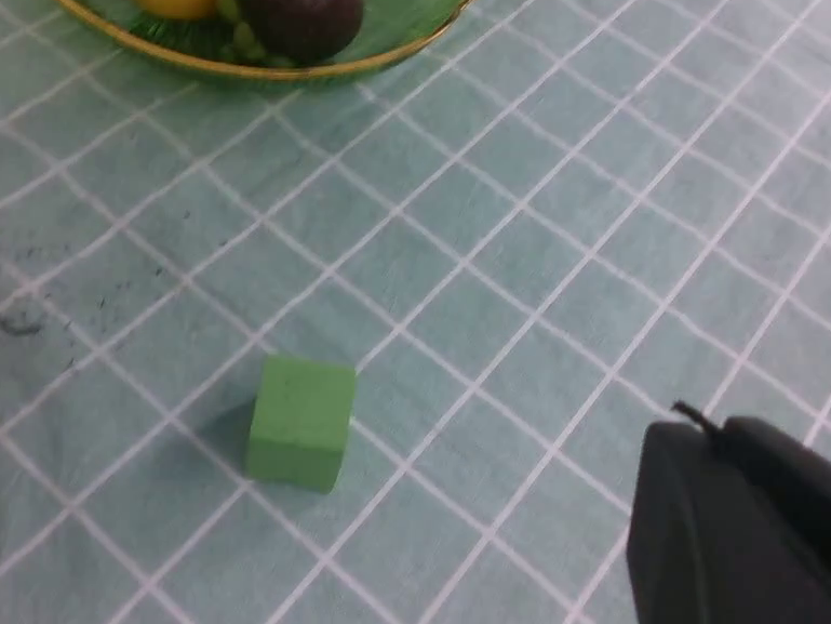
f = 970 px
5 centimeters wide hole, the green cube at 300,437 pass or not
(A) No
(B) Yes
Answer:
B
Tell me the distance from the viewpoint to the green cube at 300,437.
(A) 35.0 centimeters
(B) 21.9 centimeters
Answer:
A
